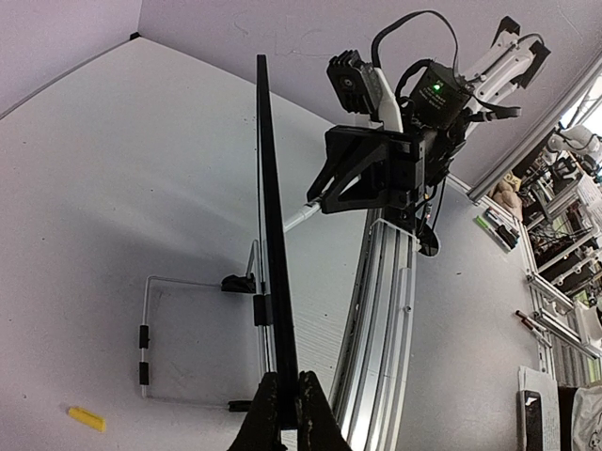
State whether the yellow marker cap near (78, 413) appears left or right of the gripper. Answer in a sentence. Measured against the claw, the yellow marker cap near (78, 413) lies left.
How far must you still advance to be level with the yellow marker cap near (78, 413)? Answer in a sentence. Only counting the approach direction, the yellow marker cap near (78, 413) is forward of the fingertip plane by 6.9cm.
